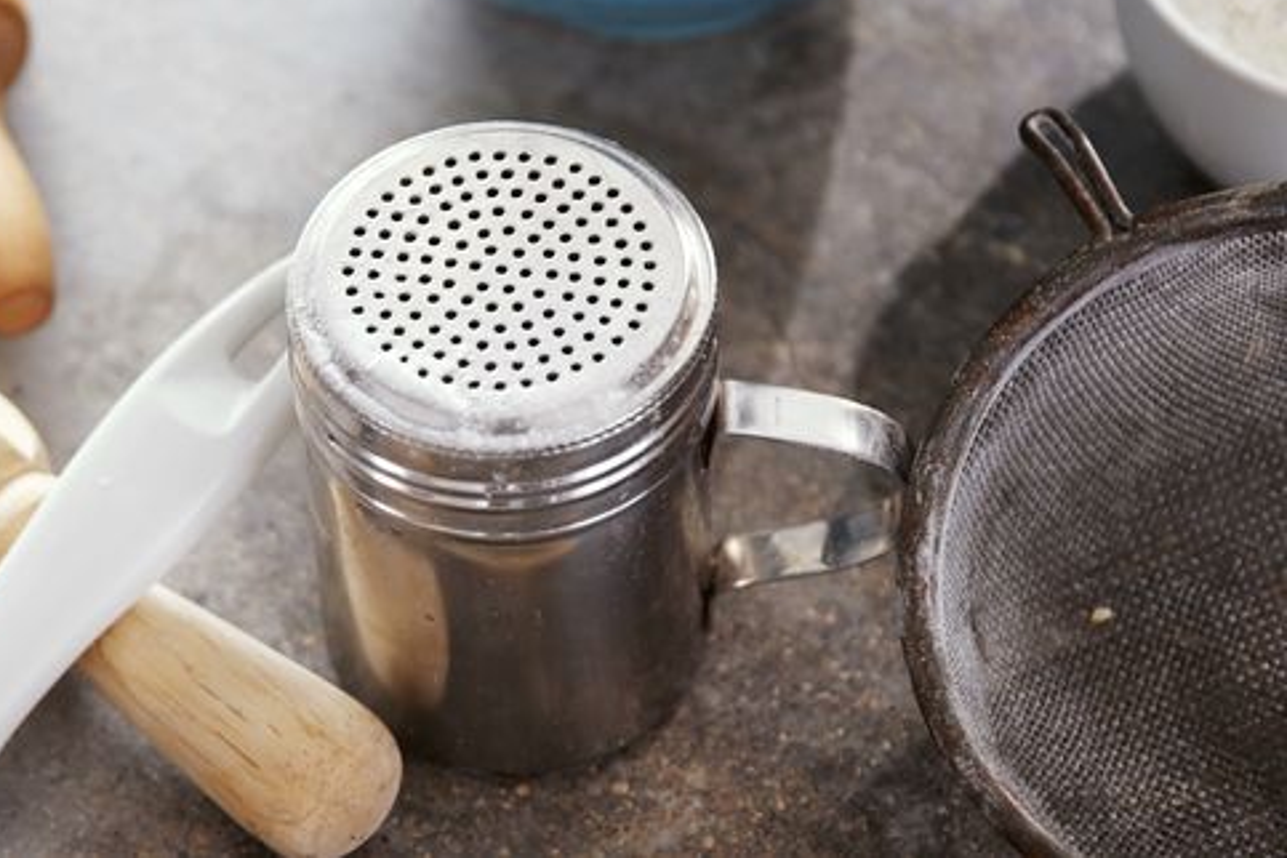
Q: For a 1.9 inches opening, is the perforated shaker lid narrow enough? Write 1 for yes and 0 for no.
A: 0
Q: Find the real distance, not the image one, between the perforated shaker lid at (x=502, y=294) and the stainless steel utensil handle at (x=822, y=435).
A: 2.3 inches.
